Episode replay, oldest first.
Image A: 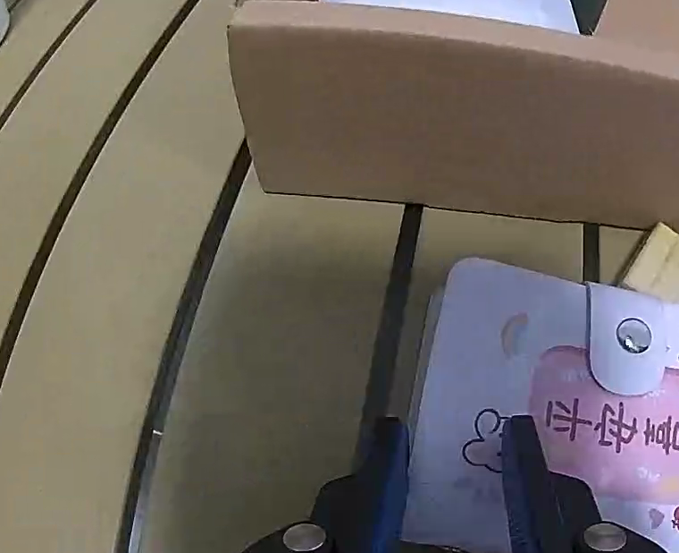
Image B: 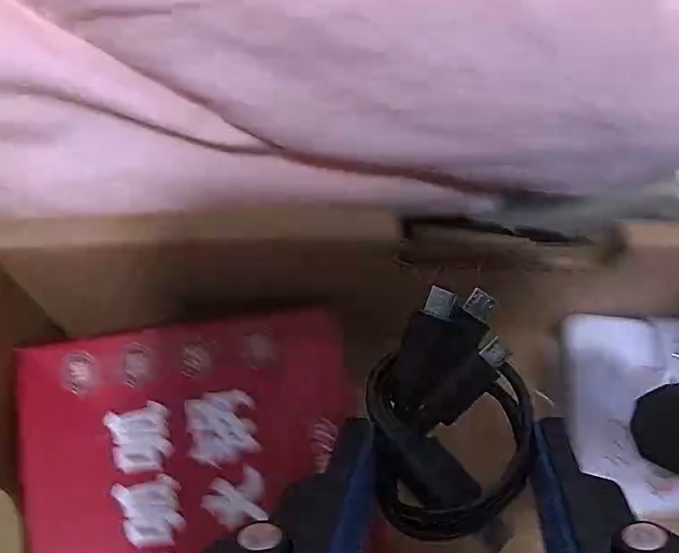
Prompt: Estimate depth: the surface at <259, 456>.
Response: 14.3 centimeters

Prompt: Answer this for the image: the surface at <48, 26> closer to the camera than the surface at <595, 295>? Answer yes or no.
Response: Yes

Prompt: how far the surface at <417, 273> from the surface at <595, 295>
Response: 6.5 centimeters

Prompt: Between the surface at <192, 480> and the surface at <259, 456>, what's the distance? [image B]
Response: 2.0 centimeters

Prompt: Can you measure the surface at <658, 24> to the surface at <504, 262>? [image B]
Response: 8.0 centimeters

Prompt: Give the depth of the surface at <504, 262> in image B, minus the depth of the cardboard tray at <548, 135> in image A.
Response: 2.1 centimeters

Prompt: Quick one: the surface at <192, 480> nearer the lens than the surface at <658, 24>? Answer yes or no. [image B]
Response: No

